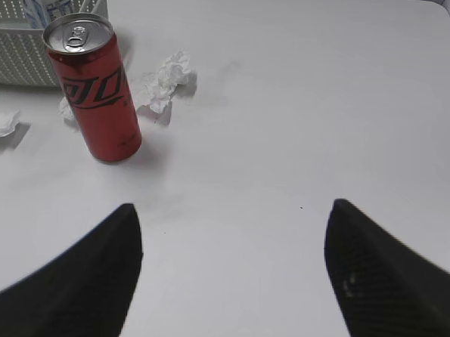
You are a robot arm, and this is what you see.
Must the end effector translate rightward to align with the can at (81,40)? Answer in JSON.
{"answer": false}
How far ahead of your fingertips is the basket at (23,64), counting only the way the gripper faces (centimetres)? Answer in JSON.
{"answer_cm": 31.7}
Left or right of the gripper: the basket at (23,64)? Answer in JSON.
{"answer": "left"}
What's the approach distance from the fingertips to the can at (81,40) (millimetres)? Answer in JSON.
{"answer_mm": 201}
